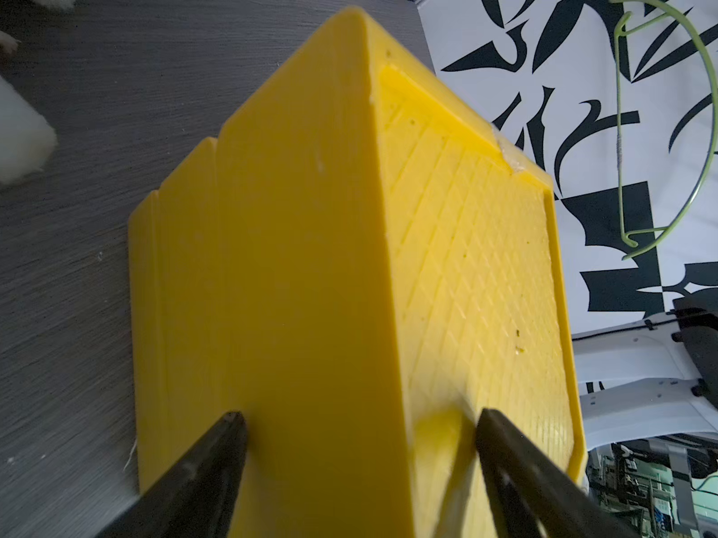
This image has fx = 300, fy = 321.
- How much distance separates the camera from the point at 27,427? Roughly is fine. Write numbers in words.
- Seven inches.
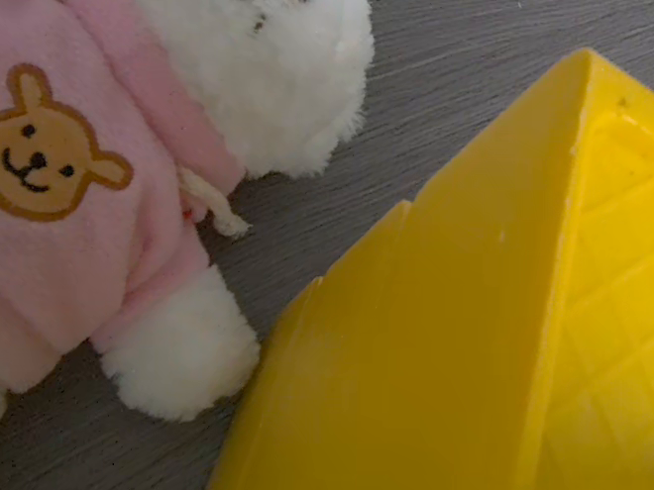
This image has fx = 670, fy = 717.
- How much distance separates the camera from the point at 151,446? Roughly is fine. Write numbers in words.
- Eleven inches.
